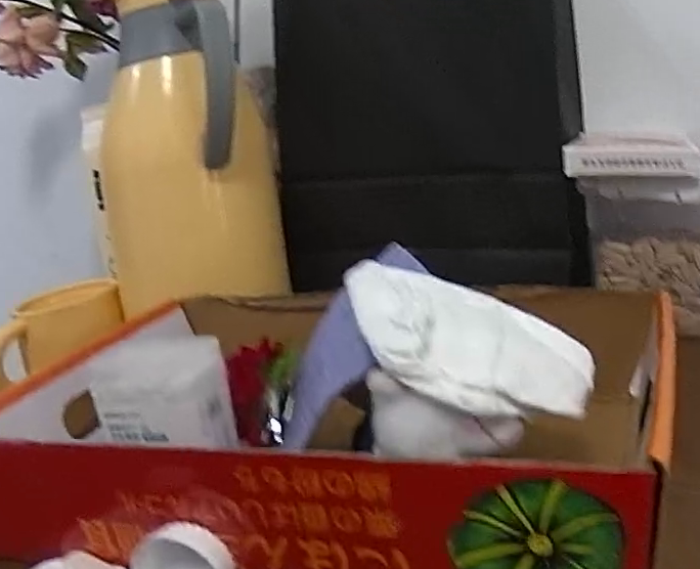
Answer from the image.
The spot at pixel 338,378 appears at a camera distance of 35 cm.
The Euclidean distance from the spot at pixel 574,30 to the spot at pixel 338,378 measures 45 cm.
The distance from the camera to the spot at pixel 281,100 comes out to 67 cm.
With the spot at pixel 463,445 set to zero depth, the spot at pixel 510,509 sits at -6 cm.
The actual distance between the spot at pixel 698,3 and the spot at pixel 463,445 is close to 52 cm.
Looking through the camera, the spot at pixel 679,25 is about 61 cm away.
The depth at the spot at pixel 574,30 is 64 cm.
